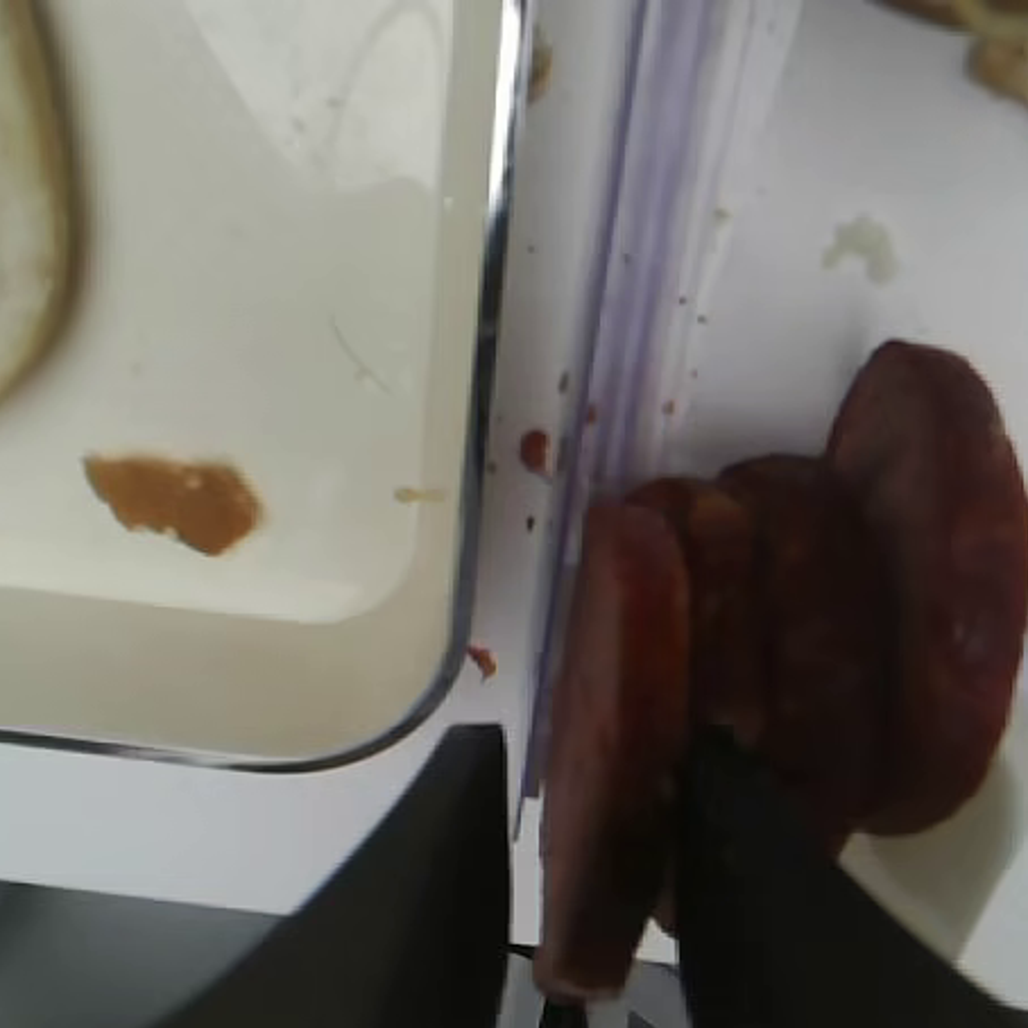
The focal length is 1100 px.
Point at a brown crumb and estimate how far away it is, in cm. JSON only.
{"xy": [170, 501], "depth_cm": 17.0}
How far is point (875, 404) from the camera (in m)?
0.138
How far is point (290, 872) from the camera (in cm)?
21.1
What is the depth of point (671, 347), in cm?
15.9
